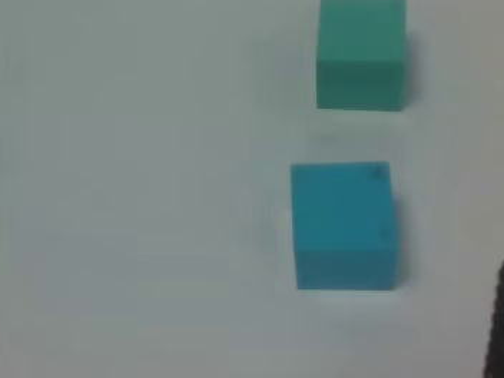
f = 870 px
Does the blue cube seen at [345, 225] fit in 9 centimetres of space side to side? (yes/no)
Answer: yes
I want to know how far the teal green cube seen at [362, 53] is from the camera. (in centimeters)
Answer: 39.4 centimetres
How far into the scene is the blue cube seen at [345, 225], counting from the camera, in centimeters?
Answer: 35.0 centimetres
